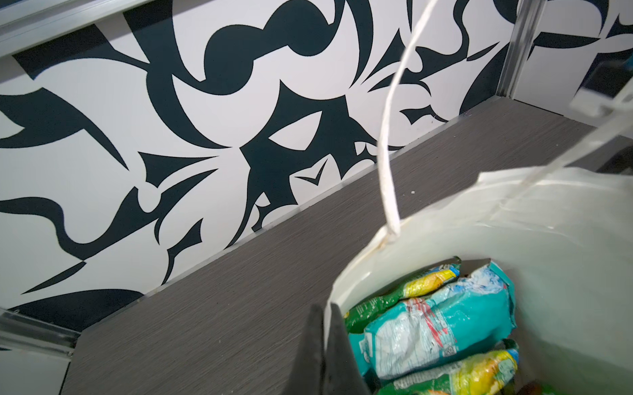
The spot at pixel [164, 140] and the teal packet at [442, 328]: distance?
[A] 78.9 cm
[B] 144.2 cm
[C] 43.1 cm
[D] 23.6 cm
C
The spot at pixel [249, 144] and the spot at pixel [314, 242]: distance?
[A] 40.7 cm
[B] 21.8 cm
B
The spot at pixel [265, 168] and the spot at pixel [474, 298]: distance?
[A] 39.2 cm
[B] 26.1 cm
A
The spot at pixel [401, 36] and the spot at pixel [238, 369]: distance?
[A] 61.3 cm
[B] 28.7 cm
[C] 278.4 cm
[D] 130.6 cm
A
